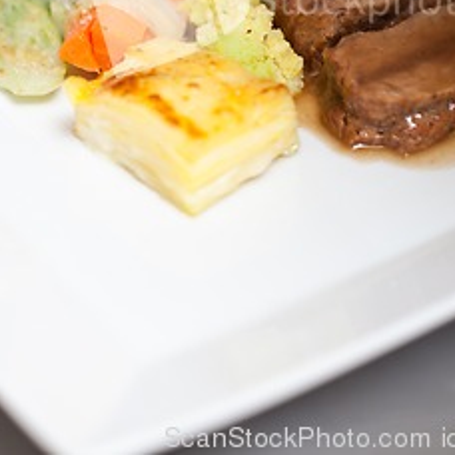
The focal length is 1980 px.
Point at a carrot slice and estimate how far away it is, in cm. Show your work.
Pixel: (102, 38)
Opposite edges: (60, 56), (144, 22)
Apparent size = √((144 - 60)² + (56 - 22)²) = 91 px
True size ≈ 3.0 cm
Depth = focal length × true size / apparent size = 1980 × 3.0 / 91 = 65.3 cm
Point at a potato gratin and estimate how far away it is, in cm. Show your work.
Pixel: (186, 124)
Opposite edges: (76, 114), (296, 134)
Apparent size = √((296 - 76)² + (134 - 114)²) = 221 px
True size ≈ 6.8 cm
Depth = focal length × true size / apparent size = 1980 × 6.8 / 221 = 60.9 cm
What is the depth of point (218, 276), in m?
0.576
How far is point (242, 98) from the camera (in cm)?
61.3
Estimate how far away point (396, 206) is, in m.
0.601
